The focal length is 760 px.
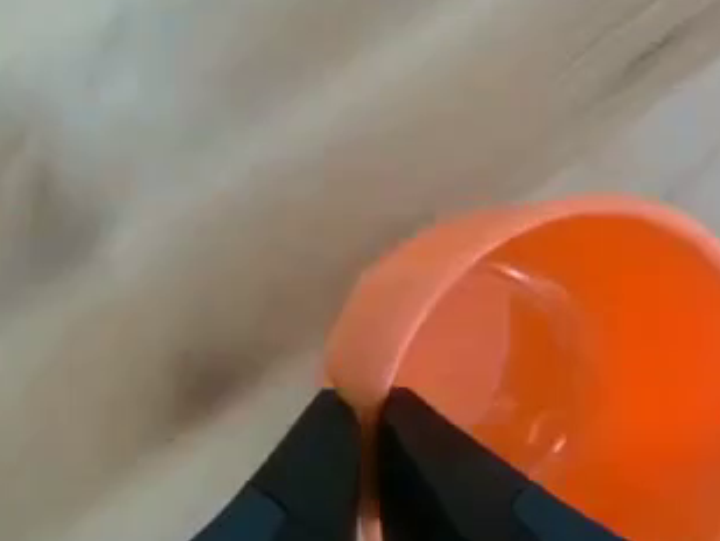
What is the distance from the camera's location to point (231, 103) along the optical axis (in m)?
0.183

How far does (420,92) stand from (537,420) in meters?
0.087

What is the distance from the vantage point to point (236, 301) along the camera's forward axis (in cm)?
18.9

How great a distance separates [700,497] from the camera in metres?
0.145

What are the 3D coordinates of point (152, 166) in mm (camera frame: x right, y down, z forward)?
(-51, -25, 180)

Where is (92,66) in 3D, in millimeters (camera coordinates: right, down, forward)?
(-64, -48, 174)

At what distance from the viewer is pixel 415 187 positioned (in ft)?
0.646

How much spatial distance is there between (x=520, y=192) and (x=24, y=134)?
12.6 centimetres

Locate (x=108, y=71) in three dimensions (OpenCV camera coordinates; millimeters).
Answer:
(-60, -47, 175)

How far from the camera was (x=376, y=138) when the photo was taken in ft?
0.633

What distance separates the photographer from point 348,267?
195mm

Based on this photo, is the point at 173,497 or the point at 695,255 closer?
the point at 695,255

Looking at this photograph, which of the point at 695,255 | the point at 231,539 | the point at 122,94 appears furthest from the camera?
the point at 122,94

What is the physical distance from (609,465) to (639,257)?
42 mm

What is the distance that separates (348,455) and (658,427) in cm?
9.0

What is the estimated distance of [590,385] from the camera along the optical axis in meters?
0.154

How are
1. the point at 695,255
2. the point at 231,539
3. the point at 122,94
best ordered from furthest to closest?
the point at 122,94 > the point at 695,255 > the point at 231,539

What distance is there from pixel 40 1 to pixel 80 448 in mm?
108

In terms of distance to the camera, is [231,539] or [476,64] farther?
[476,64]

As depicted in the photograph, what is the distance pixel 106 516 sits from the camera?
186 mm

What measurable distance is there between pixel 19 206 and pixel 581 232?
125 mm

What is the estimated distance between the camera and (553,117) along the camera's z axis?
204mm

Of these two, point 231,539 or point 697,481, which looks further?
point 697,481
